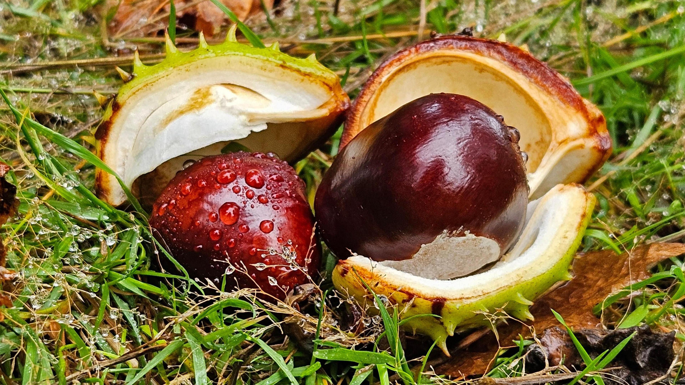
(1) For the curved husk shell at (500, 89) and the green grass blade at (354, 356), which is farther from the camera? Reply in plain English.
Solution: The curved husk shell.
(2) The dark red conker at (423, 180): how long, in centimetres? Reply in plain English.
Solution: 3.4cm.
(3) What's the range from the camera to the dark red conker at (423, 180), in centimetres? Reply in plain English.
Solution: The camera is 13.5cm from the dark red conker at (423, 180).
